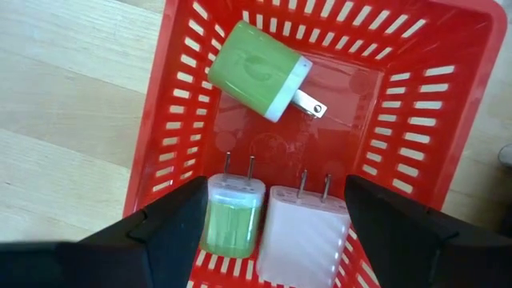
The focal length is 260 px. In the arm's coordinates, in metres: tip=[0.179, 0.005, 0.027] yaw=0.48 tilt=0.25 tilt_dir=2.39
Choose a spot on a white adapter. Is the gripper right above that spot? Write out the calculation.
White adapter: pixel (304, 233)
Spot straight below the gripper: (280, 166)
Offset right in the picture: about 0.012 m
Offset up in the picture: about -0.024 m
Picture right, in the arm's axes = (cos(yaw), sin(yaw)) = (cos(0.48), sin(0.48)) = (0.887, 0.462)
Picture up, in the arm's axes = (-sin(yaw), cos(yaw)) = (-0.462, 0.887)
Move = offset right * picture right + offset up * picture up = 0.012 * (0.887, 0.462) + (-0.024) * (-0.462, 0.887) = (0.022, -0.016) m
New position = tip + move = (0.179, 0.005) + (0.022, -0.016) = (0.201, -0.011) m
Length of the move = sqrt(0.022^2 + (-0.016)^2) = 0.027 m
Lined up (within 0.02 m)? 0.027 >= 0.02, so no
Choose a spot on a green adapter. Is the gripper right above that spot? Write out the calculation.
Green adapter: pixel (258, 69)
Spot straight below the gripper: (280, 166)
Offset right in the picture: about -0.010 m
Offset up in the picture: about 0.049 m
Picture right, in the arm's axes = (cos(yaw), sin(yaw)) = (cos(0.48), sin(0.48)) = (0.887, 0.462)
Picture up, in the arm's axes = (-sin(yaw), cos(yaw)) = (-0.462, 0.887)
Move = offset right * picture right + offset up * picture up = -0.010 * (0.887, 0.462) + 0.049 * (-0.462, 0.887) = (-0.032, 0.039) m
New position = tip + move = (0.179, 0.005) + (-0.032, 0.039) = (0.147, 0.044) m
Length of the move = sqrt((-0.032)^2 + 0.039^2) = 0.050 m
Lined up (within 0.02 m)? 0.050 >= 0.02, so no
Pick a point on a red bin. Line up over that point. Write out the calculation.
Red bin: pixel (480, 48)
Spot straight below the gripper: (280, 166)
Offset right in the picture: about 0.065 m
Offset up in the picture: about 0.053 m
Picture right, in the arm's axes = (cos(yaw), sin(yaw)) = (cos(0.48), sin(0.48)) = (0.887, 0.462)
Picture up, in the arm's axes = (-sin(yaw), cos(yaw)) = (-0.462, 0.887)
Move = offset right * picture right + offset up * picture up = 0.065 * (0.887, 0.462) + 0.053 * (-0.462, 0.887) = (0.033, 0.077) m
New position = tip + move = (0.179, 0.005) + (0.033, 0.077) = (0.212, 0.082) m
Length of the move = sqrt(0.033^2 + 0.077^2) = 0.084 m
Lined up before the move (within 0.02 m)? 0.084 >= 0.02, so no
